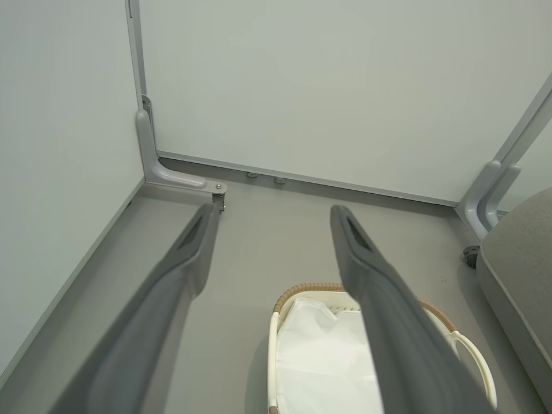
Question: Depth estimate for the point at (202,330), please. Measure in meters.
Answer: 0.525 m

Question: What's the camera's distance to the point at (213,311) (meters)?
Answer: 0.557 m

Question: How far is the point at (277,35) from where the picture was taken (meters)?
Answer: 0.599 m

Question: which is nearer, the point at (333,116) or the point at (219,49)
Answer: the point at (219,49)

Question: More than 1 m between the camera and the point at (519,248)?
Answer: no

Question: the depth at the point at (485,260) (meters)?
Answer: 0.637 m

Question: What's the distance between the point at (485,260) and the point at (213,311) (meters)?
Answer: 0.605 m

